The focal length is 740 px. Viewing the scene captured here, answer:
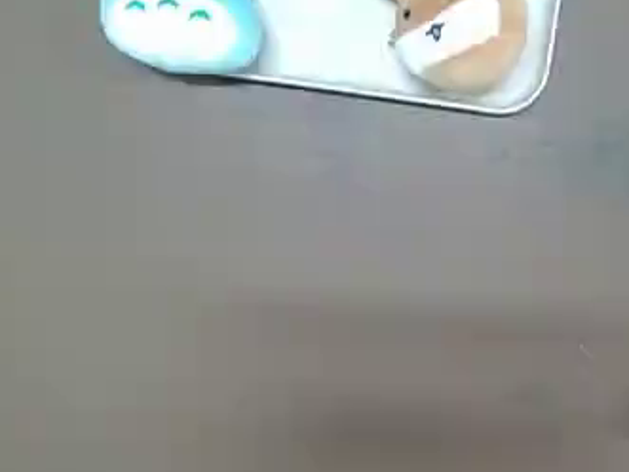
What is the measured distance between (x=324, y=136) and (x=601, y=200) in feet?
0.688

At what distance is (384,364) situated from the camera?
1.828 feet

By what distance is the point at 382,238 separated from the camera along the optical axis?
55.1 centimetres

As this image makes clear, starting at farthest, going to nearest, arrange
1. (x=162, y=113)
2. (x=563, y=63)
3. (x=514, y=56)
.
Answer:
(x=162, y=113)
(x=563, y=63)
(x=514, y=56)

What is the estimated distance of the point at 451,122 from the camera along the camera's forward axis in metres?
0.539

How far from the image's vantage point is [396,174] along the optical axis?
0.546 meters

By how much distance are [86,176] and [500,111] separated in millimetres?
307

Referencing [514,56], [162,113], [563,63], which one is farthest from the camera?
[162,113]

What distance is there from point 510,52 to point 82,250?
1.118ft

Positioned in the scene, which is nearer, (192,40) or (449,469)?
(192,40)

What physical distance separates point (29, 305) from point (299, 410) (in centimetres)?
21.9

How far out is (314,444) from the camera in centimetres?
56.9

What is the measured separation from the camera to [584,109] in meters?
0.526

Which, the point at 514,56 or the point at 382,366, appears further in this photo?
the point at 382,366

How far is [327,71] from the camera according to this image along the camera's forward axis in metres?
0.543

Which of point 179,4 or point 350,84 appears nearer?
point 179,4

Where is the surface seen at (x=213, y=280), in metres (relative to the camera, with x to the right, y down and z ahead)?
(-0.074, 0.035, 0.569)

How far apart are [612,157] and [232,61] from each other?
275mm

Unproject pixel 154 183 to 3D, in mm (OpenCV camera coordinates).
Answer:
(-115, -37, 570)

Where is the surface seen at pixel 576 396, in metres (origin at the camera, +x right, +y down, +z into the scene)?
(0.203, 0.124, 0.540)

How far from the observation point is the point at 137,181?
22.48 inches

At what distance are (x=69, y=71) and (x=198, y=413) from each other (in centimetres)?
26.8

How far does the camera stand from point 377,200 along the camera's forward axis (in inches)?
21.63
